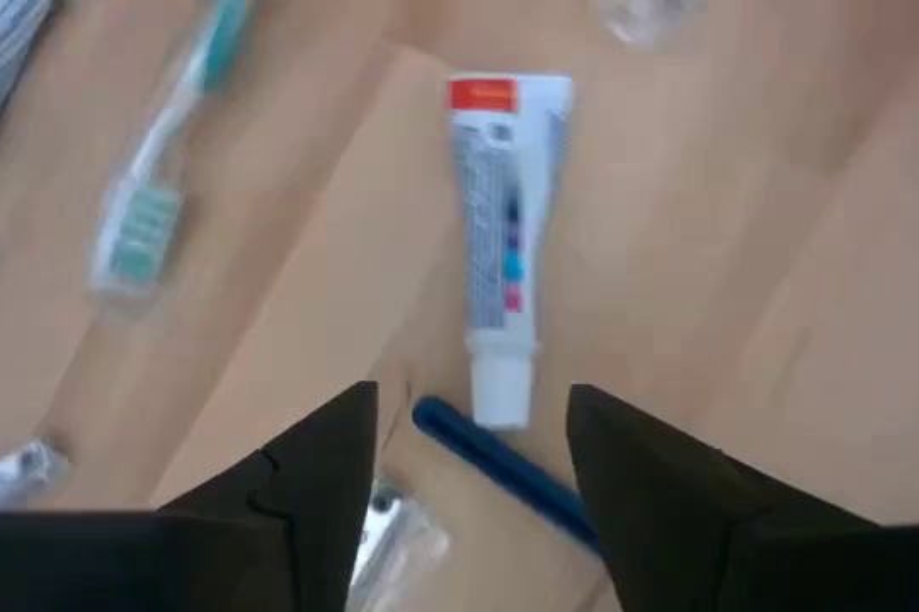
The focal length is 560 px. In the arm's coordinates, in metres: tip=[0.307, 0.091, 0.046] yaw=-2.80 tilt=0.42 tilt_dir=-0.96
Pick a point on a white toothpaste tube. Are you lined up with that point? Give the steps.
White toothpaste tube: pixel (509, 107)
Spot straight below the gripper: (489, 384)
Error right in the picture ≈ 0.006 m
Error up in the picture ≈ 0.079 m
Picture right, in the arm's axes = (cos(yaw), sin(yaw)) = (cos(-2.80), sin(-2.80)) = (-0.942, -0.335)
Picture up, in the arm's axes = (-sin(yaw), cos(yaw)) = (0.335, -0.942)
Move = error right × picture right + error up × picture up = 0.006 × (-0.942, -0.335) + 0.079 × (0.335, -0.942) = (0.021, -0.076) m
Target = tip + move = (0.307, 0.091) + (0.021, -0.076) = (0.328, 0.015) m
Distance to move = √(0.021² + (-0.076)²) = 0.079 m
Lined up (within 0.02 m)? 0.079 ≥ 0.02, so no
